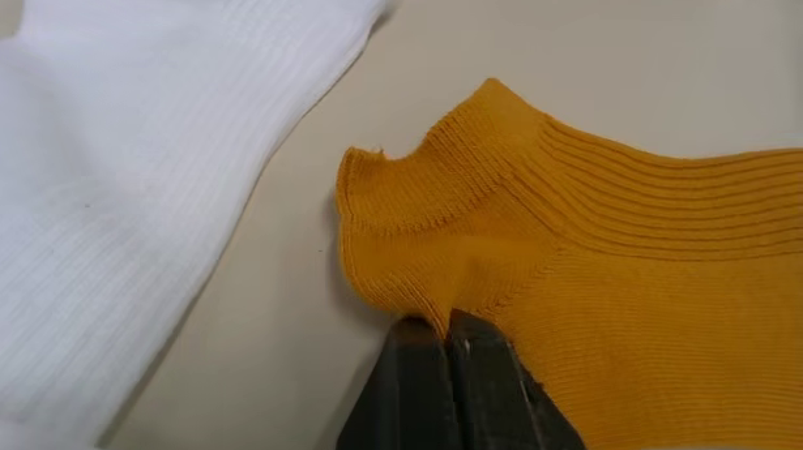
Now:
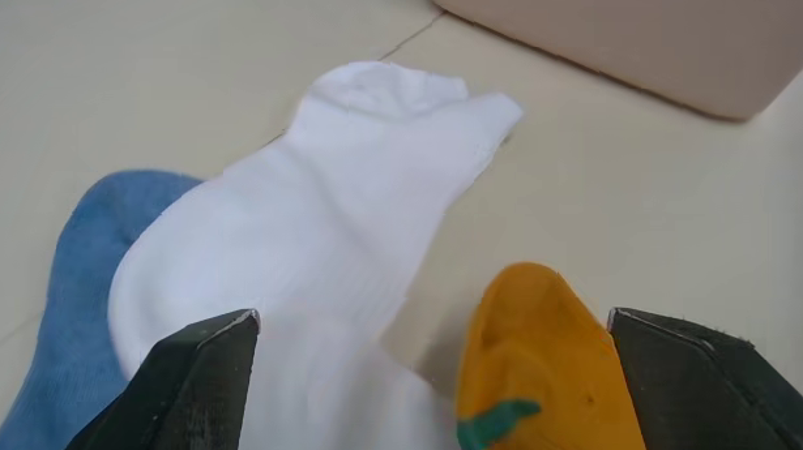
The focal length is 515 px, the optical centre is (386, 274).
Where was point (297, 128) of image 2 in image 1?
[25, 19]
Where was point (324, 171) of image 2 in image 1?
[69, 89]
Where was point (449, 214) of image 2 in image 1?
[298, 140]
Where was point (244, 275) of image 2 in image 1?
out of view
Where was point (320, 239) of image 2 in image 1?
[29, 214]
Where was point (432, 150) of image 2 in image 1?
[265, 38]
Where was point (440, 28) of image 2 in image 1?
out of view
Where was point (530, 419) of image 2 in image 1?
out of view
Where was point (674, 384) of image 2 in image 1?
on the gripper
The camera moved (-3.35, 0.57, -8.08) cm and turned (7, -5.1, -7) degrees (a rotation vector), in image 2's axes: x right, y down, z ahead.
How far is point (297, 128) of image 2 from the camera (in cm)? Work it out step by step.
Same point in image 1: (25, 19)
Lens distortion: small
Corrected for the turn = (25, 19) rotated by (-7, 5.1, 7) degrees = (132, 69)
Shift in x = 132 - 297 = -165 px
Pixels from centre = 132 - 386 = -254 px
Depth = (focal length * move right - pixels from centre * move ahead) / shift = (515 * (-3.35) - (-254) * (-8.08)) / (-165) = (-1725.25 - 2052.32) / (-165) = -3777.57 / (-165) = 22.9 cm
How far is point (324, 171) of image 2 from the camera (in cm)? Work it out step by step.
Same point in image 1: (69, 89)
Lens distortion: small
Corrected for the turn = (69, 89) rotated by (-7, 5.1, 7) degrees = (158, 133)
Shift in x = 158 - 324 = -166 px
Pixels from centre = 158 - 386 = -228 px
Depth = (focal length * move right - pixels from centre * move ahead) / shift = (515 * (-3.35) - (-228) * (-8.08)) / (-166) = (-1725.25 - 1842.24) / (-166) = -3567.49 / (-166) = 21.5 cm
